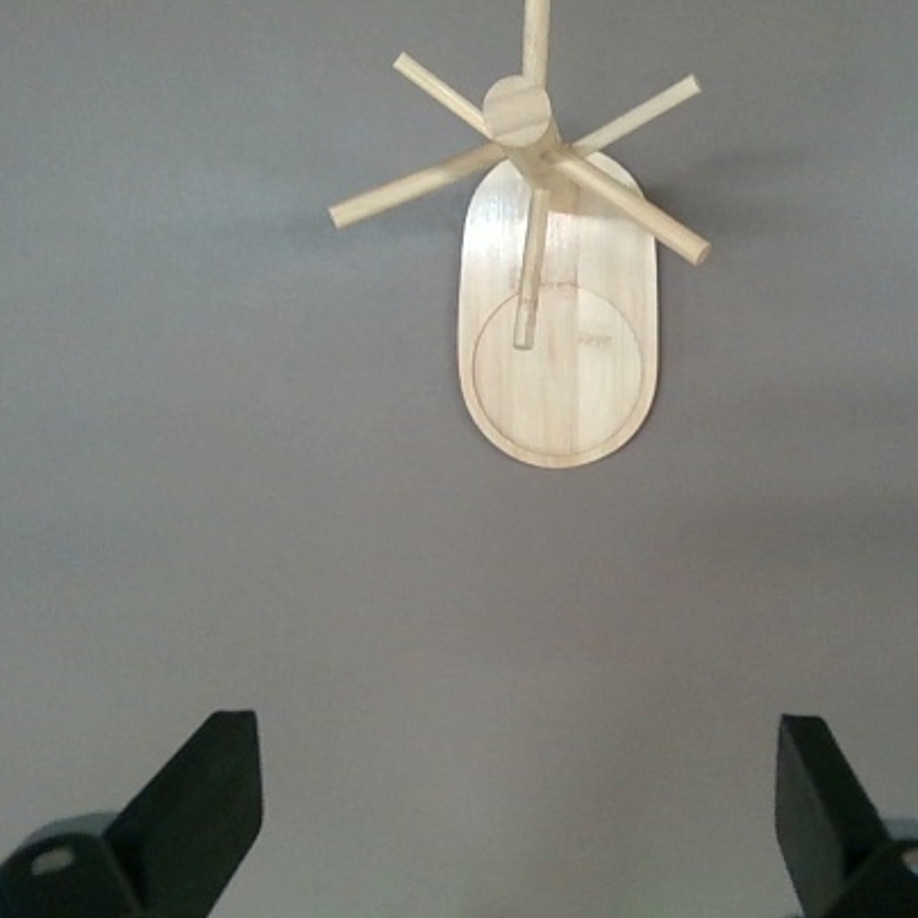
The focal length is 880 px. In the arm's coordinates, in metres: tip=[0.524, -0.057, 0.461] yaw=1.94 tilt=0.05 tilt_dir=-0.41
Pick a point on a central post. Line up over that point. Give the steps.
Central post: pixel (519, 112)
Spot straight below the gripper: (583, 441)
Gap right in the picture ~ -0.013 m
Gap up in the picture ~ 0.158 m
Picture right, in the arm's axes = (cos(yaw), sin(yaw)) = (cos(1.94), sin(1.94)) = (-0.361, 0.933)
Picture up, in the arm's axes = (-sin(yaw), cos(yaw)) = (-0.933, -0.361)
Move = gap right * picture right + gap up * picture up = -0.013 * (-0.361, 0.933) + 0.158 * (-0.933, -0.361) = (-0.143, -0.069) m
New position = tip + move = (0.524, -0.057) + (-0.143, -0.069) = (0.381, -0.126) m
Length of the move = sqrt((-0.143)**2 + (-0.069)**2) = 0.159 m
Lined up before the move (within 0.02 m)? 0.159 >= 0.02, so no
